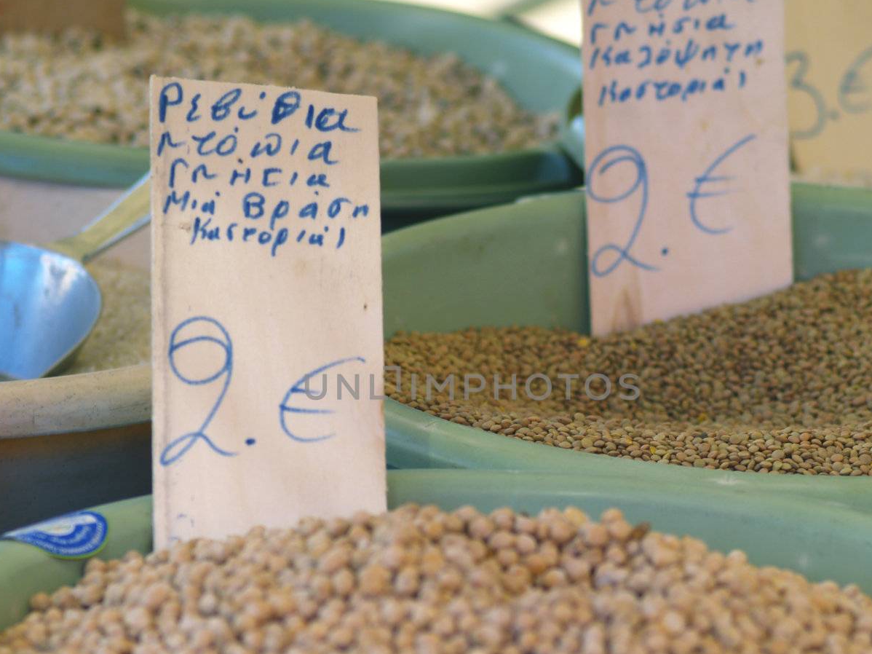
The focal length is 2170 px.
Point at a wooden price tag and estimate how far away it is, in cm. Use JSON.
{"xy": [263, 307], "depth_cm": 87.2}
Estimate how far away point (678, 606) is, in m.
0.78
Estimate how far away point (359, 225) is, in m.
0.88
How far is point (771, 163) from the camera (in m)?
1.14
